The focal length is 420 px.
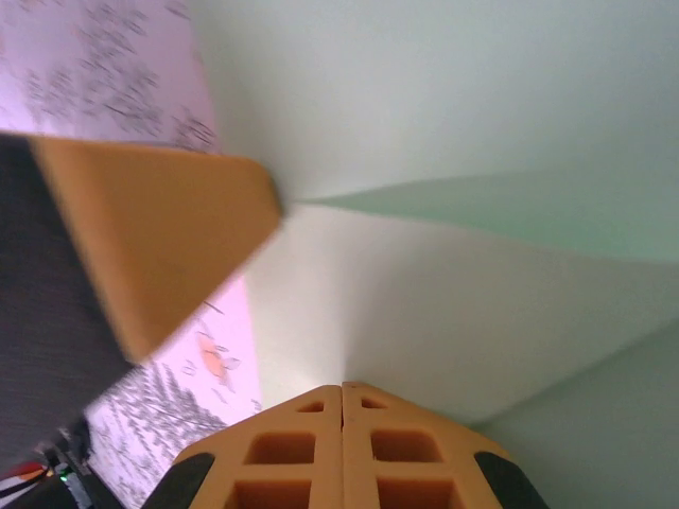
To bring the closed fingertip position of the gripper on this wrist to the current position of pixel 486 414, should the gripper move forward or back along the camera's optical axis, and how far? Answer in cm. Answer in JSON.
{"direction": "back", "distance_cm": 1.9}

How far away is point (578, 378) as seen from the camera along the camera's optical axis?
0.202 feet

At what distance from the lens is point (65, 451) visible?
15.89 inches

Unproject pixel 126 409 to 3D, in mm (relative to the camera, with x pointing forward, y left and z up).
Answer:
(228, 118, -86)

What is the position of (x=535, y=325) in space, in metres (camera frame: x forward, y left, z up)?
(0.063, -0.029, -0.011)

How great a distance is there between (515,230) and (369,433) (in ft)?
0.133

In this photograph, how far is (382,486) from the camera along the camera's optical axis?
59 mm

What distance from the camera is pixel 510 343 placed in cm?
6.7

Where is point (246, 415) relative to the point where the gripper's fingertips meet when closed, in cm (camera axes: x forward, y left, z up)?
(4.2, 3.1, -1.8)

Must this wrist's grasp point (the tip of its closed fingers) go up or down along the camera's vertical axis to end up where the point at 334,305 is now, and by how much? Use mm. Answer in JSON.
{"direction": "up", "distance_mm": 23}

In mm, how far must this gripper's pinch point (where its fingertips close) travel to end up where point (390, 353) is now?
19

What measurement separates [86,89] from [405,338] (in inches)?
4.75

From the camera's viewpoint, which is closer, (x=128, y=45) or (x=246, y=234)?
(x=246, y=234)

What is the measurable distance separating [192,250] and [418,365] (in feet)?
0.154

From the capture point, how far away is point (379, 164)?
70mm

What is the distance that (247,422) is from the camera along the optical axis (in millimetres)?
73

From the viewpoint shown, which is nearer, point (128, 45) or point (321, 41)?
point (321, 41)

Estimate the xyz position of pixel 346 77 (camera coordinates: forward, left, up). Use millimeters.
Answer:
(68, -1, 29)

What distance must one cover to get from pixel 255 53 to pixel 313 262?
4.2cm

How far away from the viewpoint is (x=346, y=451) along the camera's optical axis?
65mm

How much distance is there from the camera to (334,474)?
5.9cm

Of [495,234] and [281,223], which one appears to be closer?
[495,234]

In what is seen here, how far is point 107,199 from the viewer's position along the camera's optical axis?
5.8cm

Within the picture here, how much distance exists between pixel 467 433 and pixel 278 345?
0.055 meters
